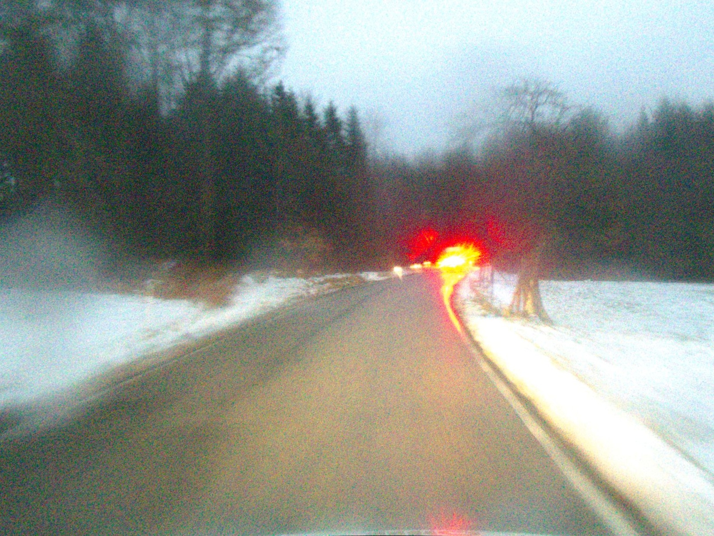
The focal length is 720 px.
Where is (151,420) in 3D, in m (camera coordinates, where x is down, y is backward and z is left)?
(1.51, -7.64, 2.15)

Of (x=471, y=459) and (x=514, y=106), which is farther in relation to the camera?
(x=514, y=106)

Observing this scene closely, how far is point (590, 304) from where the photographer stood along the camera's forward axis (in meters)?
29.2

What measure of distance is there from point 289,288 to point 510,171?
51.3ft

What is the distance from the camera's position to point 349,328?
1707 cm

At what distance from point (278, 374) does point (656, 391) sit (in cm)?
530

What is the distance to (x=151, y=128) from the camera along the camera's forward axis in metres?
59.7

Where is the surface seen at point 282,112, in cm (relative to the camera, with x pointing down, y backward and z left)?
(-1572, -7676, 792)

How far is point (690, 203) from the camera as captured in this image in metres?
68.2

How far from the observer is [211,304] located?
27.6 m

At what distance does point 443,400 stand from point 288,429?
2.08 metres

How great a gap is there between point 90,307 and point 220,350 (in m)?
15.9

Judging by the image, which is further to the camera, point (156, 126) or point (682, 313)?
point (156, 126)

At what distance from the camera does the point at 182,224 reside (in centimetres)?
5453

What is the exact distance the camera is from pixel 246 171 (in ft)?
233

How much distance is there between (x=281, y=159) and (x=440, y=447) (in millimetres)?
65532

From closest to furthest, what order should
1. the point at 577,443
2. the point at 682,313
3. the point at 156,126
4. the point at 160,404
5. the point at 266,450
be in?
the point at 266,450
the point at 577,443
the point at 160,404
the point at 682,313
the point at 156,126

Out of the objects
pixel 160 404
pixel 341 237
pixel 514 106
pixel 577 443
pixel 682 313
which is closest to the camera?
pixel 577 443

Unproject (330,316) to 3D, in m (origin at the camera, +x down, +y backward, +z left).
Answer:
(1.34, -20.76, 0.77)

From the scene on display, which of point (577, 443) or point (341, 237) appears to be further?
point (341, 237)

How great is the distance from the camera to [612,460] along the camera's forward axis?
5.95 m

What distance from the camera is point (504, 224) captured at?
25455 mm

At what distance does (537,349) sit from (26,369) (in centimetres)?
932
